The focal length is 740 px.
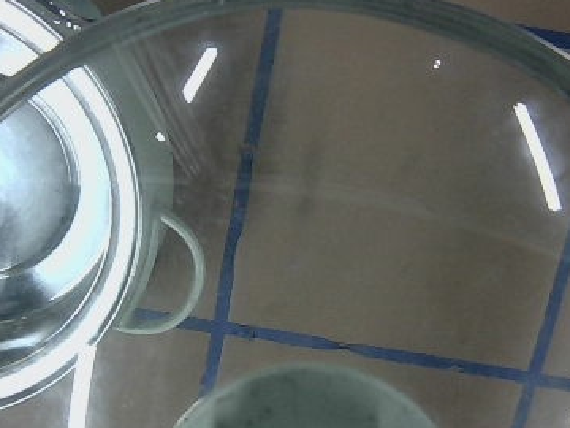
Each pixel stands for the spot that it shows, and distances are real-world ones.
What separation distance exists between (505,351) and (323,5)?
1.318 feet

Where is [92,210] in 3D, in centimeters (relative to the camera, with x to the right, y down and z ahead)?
(-11.8, -0.2, 44.7)

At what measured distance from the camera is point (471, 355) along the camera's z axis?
1.730ft

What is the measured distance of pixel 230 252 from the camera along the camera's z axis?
1.563 ft

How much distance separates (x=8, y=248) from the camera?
0.441 metres

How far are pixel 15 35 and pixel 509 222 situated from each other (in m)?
0.300

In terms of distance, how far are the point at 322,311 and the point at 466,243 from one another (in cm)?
10.7

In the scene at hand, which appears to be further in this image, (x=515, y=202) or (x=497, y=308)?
(x=497, y=308)

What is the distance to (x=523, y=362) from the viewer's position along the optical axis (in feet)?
1.720

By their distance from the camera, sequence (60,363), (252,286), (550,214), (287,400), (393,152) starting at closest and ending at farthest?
(287,400) < (60,363) < (393,152) < (550,214) < (252,286)

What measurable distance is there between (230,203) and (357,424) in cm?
29.0

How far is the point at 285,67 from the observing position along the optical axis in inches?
16.38

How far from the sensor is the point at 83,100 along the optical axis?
0.366m

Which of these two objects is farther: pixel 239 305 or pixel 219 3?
pixel 239 305

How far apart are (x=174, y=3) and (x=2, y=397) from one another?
10.20 inches

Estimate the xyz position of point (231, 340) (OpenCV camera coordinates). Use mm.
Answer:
(-37, 88, 509)

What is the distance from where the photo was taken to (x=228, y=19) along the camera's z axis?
0.183m

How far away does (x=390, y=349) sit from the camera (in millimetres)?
523

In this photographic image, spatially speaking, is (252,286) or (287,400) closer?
(287,400)

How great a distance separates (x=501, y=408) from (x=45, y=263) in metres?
0.335

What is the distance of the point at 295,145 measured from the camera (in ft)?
1.416

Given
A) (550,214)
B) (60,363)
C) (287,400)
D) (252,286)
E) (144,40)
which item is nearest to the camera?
(287,400)

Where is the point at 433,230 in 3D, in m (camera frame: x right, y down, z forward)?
(0.091, 0.010, 0.456)
